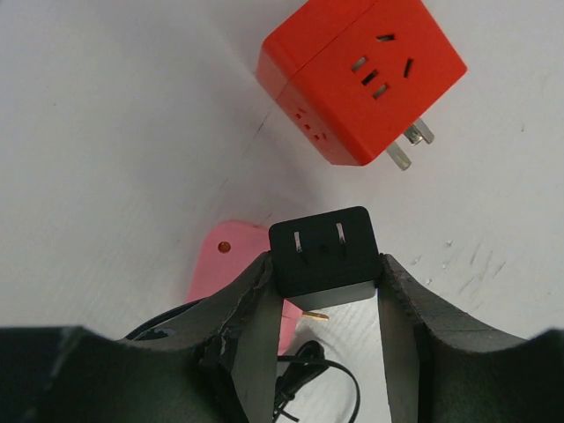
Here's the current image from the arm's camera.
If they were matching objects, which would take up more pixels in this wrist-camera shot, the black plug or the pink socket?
the black plug
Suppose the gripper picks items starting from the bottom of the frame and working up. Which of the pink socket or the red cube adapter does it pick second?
the red cube adapter
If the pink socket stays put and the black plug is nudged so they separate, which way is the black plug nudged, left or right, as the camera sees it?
right
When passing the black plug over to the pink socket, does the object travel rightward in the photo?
no
